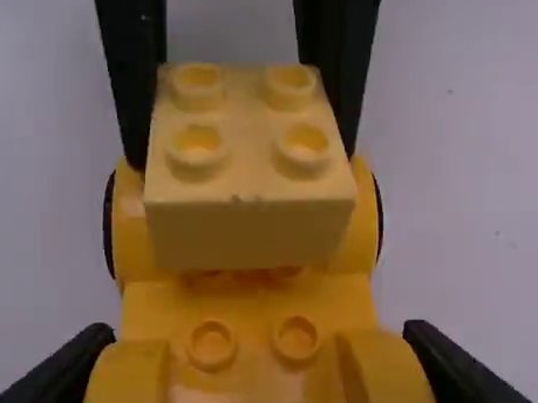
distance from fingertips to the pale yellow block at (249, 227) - 36 mm
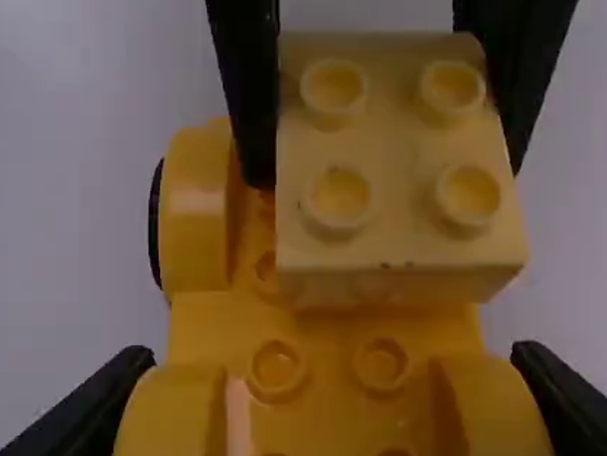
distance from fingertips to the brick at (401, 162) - 41 mm
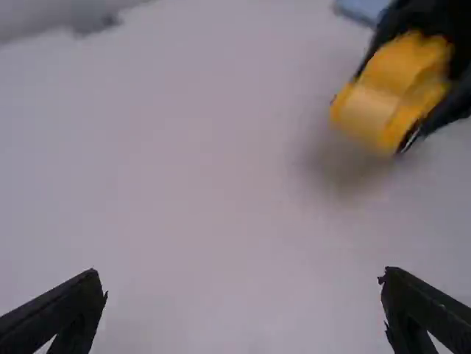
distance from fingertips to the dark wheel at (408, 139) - 161 mm
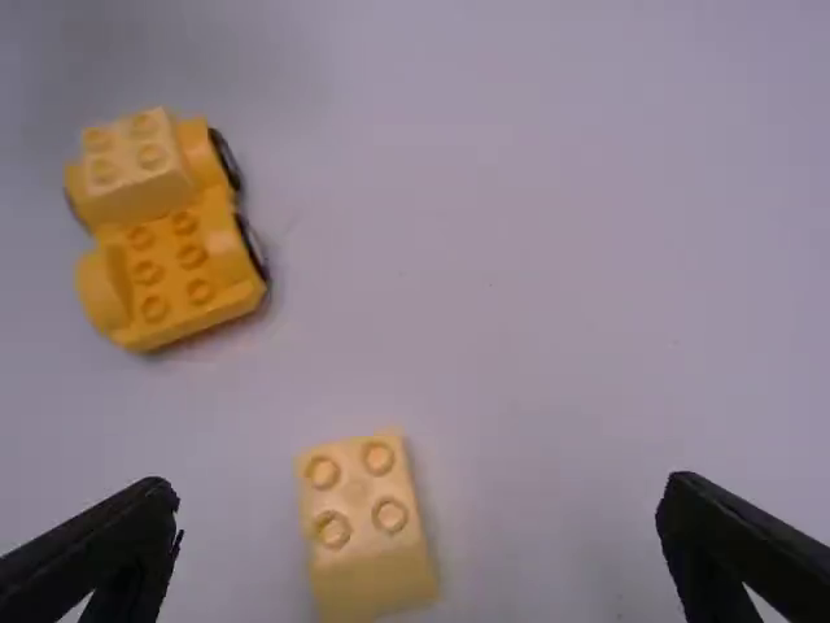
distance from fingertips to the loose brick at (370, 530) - 52 mm
